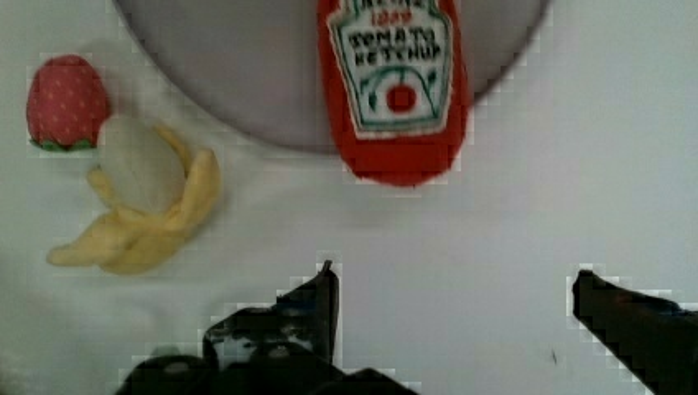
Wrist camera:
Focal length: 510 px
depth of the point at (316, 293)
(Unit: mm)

133 millimeters

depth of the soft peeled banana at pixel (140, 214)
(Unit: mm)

269 millimeters

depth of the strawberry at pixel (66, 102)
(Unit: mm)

273 millimeters

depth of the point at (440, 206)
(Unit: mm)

300 millimeters

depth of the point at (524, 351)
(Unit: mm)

283 millimeters

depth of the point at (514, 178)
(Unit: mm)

305 millimeters

